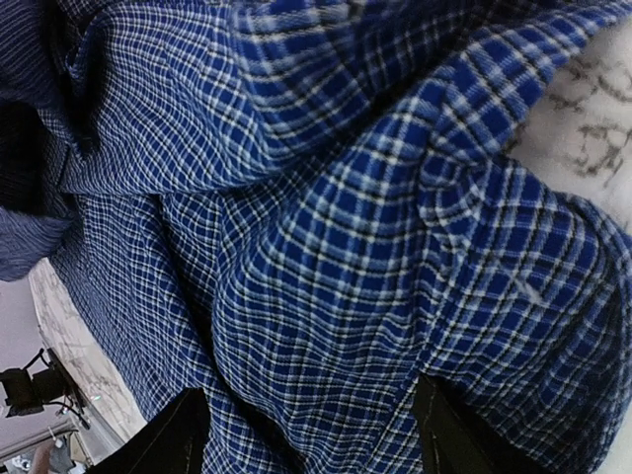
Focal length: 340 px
Prompt: distance between the spot at pixel 281,209 and the spot at pixel 361,315? Report lengths in cm. Return JSON.
Response: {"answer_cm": 3.7}

Prompt: how much further is the spot at pixel 281,209 than the spot at pixel 532,327 from the cam
Report lengths in cm. Return JSON.
Response: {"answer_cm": 2.9}

Prompt: Estimate the distance between the camera and the spot at pixel 426,14. Report lengths in cm. Return JSON.
Response: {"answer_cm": 6.2}

